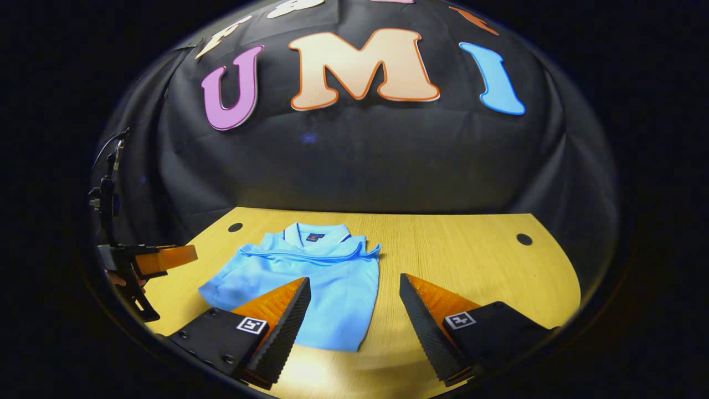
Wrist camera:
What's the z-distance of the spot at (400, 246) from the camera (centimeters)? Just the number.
33.9
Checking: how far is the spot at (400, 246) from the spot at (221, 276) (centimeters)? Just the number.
38.9
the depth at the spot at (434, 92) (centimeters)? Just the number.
31.3
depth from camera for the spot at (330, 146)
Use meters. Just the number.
0.411
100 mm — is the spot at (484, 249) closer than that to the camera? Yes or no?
No.
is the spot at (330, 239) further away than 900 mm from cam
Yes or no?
No.
